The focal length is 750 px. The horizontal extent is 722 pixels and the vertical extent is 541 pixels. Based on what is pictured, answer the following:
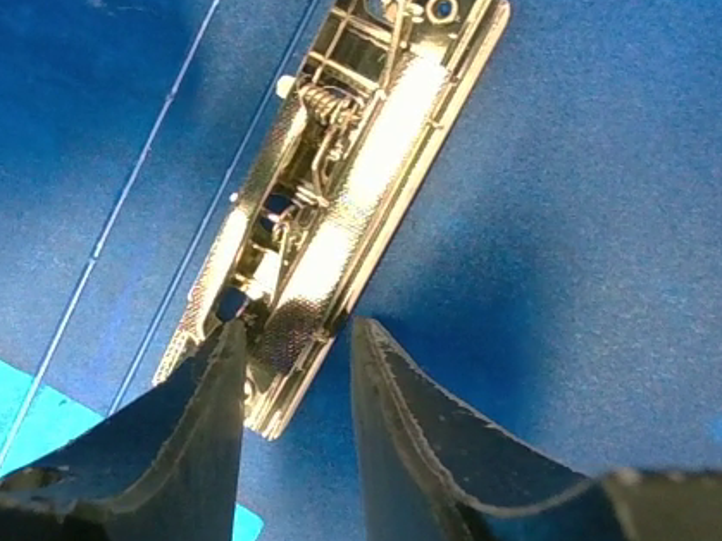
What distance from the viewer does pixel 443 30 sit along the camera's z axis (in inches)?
5.63

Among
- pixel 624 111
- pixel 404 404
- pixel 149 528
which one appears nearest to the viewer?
pixel 149 528

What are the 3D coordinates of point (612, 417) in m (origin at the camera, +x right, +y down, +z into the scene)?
(0.050, 0.029, 0.153)

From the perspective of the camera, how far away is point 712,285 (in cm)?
14.7

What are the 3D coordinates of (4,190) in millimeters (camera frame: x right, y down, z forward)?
(-80, -18, 161)

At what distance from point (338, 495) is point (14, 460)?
3.02 inches

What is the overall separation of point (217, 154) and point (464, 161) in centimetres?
5.1

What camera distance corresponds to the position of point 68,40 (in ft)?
0.51

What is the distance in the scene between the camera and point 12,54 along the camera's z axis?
6.14 inches

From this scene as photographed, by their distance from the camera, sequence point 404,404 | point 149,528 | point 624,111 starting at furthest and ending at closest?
point 624,111 → point 404,404 → point 149,528

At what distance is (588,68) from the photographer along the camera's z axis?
144 millimetres

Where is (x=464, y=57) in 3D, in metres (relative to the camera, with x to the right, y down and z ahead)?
(0.020, -0.041, 0.144)

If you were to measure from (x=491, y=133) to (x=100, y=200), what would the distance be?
0.275 feet

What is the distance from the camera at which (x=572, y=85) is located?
0.14 meters

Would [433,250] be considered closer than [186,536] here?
No

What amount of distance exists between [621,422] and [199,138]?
104 millimetres

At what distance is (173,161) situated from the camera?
0.15 m

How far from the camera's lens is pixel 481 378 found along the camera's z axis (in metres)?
0.15

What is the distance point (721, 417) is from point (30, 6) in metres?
0.17

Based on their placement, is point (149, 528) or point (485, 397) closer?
point (149, 528)

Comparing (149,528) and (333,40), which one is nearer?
(149,528)

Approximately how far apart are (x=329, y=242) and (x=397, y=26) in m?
0.04

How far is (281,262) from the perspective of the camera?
152 millimetres
